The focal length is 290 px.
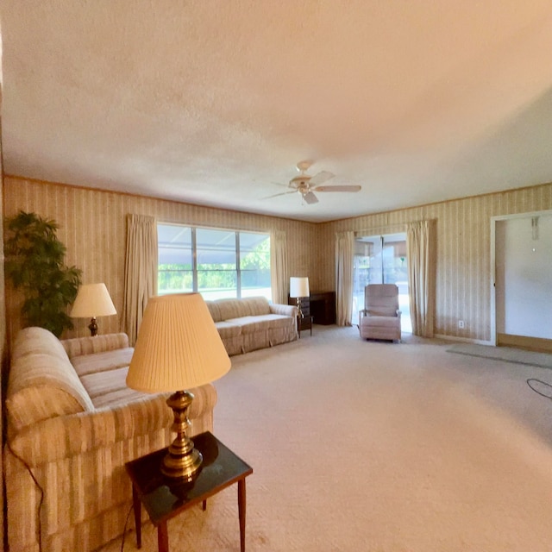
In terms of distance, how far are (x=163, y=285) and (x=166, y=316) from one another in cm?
412

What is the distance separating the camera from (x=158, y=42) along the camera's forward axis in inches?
61.9

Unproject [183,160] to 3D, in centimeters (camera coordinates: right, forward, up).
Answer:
(-102, 320, 126)

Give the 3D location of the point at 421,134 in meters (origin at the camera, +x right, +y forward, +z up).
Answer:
(1.31, 2.64, 1.28)

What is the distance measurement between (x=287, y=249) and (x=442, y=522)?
5.64m

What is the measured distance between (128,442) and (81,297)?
238cm

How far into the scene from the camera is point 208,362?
3.75ft

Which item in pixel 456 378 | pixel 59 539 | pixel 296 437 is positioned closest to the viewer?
pixel 59 539

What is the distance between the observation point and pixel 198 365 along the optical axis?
1.12 metres

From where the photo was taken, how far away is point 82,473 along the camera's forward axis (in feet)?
4.20

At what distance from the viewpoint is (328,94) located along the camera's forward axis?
203 cm

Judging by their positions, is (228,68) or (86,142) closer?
(228,68)

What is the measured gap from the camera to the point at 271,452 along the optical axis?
2145mm

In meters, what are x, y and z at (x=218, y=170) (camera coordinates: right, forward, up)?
(-0.69, 3.51, 1.27)

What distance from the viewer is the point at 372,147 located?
9.58 ft

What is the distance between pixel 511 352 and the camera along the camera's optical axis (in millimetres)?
4383

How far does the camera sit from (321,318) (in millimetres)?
7094

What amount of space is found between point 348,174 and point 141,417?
3.41m

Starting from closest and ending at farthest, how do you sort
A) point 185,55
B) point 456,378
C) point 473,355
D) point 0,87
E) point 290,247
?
point 0,87 < point 185,55 < point 456,378 < point 473,355 < point 290,247

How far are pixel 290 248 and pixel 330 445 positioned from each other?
5.05 metres

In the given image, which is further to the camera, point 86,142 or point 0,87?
point 86,142

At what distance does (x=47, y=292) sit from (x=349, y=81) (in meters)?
3.90
